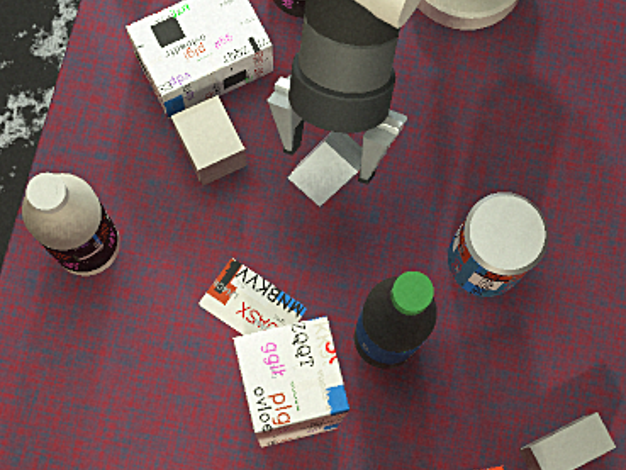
The z-distance from the camera to the box seen at (292, 380) is 80.5 cm.
Along the camera's viewing axis, the bottle seen at (396, 319) is 84.7 cm out.
The direct distance between the bottle seen at (396, 319) and the box seen at (292, 380) works out to 9.9 cm.
The block seen at (328, 167) lies at roughly 89.9 cm from the camera.
The block seen at (328, 167) lies at a distance from the surface at (72, 268) of about 27.0 cm.
The estimated depth of the surface at (72, 268) from the camera is 100.9 cm.
